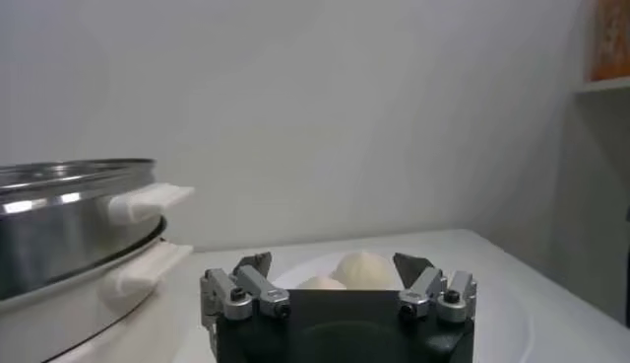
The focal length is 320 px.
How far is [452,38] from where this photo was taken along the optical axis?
2.124ft

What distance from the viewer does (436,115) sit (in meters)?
0.667

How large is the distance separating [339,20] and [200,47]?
0.901 ft

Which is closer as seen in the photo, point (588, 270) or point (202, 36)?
point (202, 36)

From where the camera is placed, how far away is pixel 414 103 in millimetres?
660

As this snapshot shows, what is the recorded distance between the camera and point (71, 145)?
630mm

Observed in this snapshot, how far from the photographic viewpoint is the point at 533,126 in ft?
2.257

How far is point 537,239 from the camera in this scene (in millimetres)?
728

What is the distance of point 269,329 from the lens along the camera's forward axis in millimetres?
136

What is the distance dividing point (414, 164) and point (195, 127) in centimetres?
45.5

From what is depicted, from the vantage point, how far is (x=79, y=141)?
0.630 metres

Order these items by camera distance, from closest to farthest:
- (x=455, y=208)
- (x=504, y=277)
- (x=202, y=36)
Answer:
(x=504, y=277) < (x=202, y=36) < (x=455, y=208)

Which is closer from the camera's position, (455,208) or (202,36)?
(202,36)

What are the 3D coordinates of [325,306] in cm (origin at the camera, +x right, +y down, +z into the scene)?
(0.3, 5.9, 15.4)

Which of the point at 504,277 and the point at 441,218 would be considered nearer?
the point at 504,277

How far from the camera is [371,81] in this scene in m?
0.648

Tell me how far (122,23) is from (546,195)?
0.950 meters

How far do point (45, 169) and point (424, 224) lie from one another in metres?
0.653

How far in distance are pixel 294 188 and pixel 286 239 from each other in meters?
0.106

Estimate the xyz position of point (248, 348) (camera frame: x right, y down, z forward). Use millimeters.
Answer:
(-27, 64, 125)

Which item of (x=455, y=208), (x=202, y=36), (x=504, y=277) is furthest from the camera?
(x=455, y=208)

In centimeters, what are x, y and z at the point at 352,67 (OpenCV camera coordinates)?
(6.8, -22.9, 64.2)

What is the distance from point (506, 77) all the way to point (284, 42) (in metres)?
0.462
